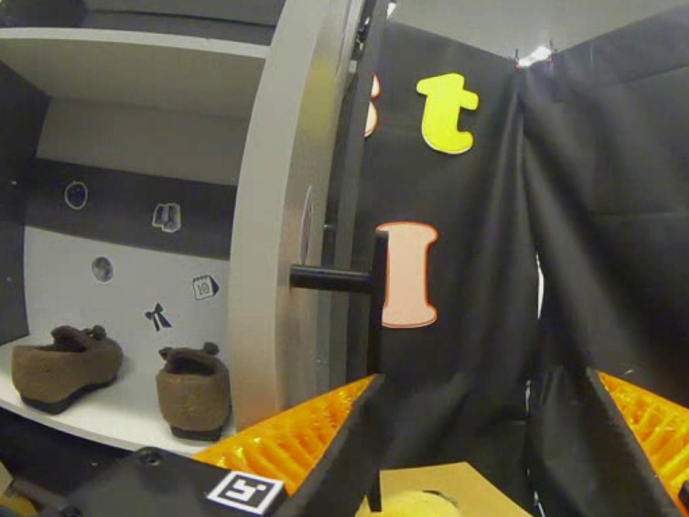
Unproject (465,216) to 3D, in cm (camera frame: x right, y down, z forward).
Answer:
(35.1, -13.6, 120.4)

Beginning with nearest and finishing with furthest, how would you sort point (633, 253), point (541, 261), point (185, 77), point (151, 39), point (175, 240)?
point (151, 39) → point (185, 77) → point (175, 240) → point (633, 253) → point (541, 261)

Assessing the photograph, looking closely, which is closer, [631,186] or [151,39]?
[151,39]

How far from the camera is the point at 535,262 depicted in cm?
113.8

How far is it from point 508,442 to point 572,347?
402mm

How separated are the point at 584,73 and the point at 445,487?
126.0 cm

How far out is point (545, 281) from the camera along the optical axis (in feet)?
3.578

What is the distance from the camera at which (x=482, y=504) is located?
0.730 meters

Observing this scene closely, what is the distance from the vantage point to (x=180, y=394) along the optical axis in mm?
405

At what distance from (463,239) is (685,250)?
0.636 m

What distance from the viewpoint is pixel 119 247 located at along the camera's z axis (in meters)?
0.638

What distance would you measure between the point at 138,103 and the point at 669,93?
106.5 cm

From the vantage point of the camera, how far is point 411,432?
1175 mm

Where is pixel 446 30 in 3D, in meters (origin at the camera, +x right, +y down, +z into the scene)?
(0.281, -0.810, 1.149)

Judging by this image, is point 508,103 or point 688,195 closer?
point 688,195

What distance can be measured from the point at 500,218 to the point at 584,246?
0.279m

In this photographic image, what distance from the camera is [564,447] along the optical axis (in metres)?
0.934

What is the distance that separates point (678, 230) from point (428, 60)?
907 millimetres

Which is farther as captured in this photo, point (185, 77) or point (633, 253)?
point (633, 253)

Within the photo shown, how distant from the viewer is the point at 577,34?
1081 millimetres

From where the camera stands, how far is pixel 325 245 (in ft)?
1.278

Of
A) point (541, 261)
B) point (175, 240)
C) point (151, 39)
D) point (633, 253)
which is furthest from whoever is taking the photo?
point (541, 261)

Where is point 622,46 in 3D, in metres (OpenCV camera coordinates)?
(0.681, -0.616, 0.800)
